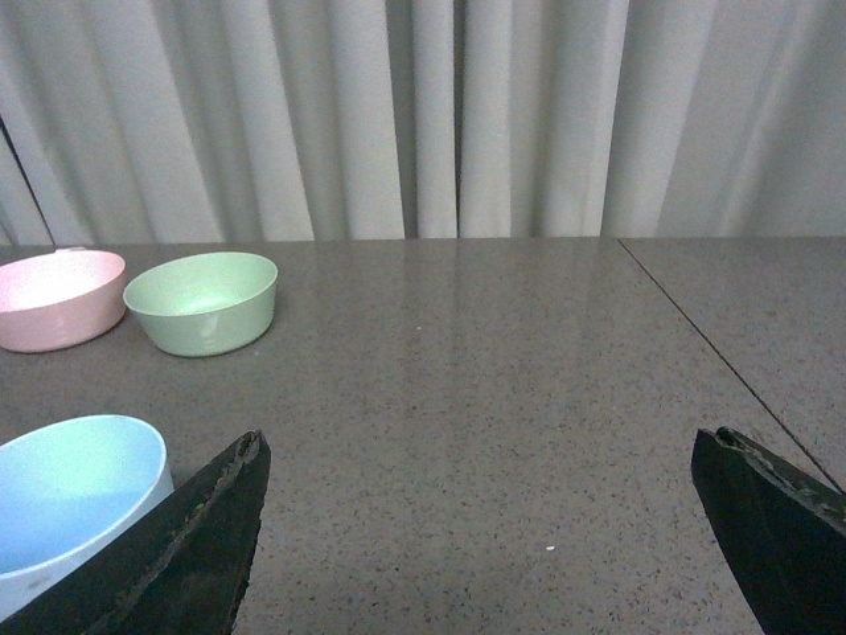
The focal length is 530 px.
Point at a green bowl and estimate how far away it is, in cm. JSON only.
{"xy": [180, 304], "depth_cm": 46.2}
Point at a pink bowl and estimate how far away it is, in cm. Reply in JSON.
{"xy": [86, 298], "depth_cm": 40.7}
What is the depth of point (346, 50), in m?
0.532
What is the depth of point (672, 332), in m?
0.437
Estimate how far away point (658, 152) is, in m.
0.592
